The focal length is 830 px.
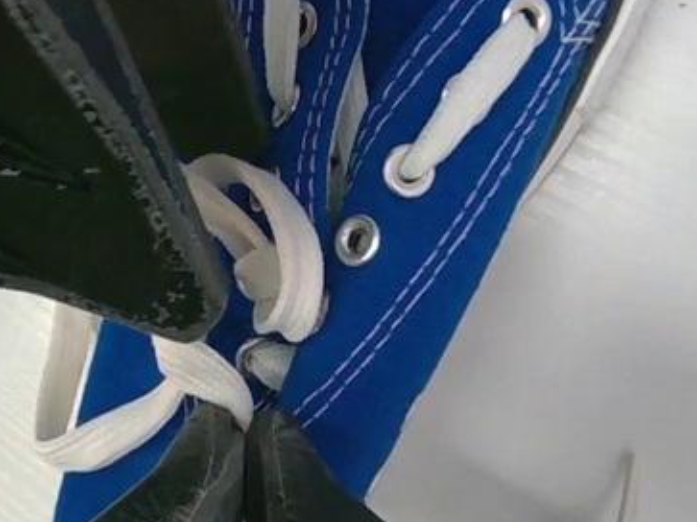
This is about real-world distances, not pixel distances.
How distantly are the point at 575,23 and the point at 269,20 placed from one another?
0.183 feet

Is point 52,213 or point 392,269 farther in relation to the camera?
point 392,269

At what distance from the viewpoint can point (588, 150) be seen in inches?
7.61

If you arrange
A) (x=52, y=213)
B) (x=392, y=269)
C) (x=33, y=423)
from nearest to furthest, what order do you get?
(x=52, y=213) → (x=392, y=269) → (x=33, y=423)

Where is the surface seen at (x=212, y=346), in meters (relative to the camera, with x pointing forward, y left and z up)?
(0.152, 0.026, -0.016)

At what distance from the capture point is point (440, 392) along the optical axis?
0.659ft

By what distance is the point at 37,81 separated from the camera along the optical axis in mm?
97

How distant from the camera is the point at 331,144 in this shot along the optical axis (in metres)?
0.153

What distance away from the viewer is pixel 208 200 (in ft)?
0.499

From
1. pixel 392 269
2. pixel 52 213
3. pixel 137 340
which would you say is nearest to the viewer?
pixel 52 213

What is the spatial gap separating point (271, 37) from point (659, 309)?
10.4cm

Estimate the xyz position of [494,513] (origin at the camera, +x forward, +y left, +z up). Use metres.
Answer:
(0.199, -0.034, -0.061)

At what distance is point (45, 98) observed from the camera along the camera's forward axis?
0.099 meters

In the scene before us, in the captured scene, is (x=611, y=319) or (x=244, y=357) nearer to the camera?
(x=244, y=357)

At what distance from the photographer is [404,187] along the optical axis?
149 millimetres

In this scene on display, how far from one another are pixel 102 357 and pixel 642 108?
0.433ft

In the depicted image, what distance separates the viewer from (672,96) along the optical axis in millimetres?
190

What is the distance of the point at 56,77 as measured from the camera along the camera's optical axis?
9.5cm

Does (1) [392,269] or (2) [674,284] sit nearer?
(1) [392,269]

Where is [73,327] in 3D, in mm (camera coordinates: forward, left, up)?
(215, 74, -18)

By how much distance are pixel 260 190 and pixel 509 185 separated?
0.046 metres

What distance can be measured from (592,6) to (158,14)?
0.077 metres
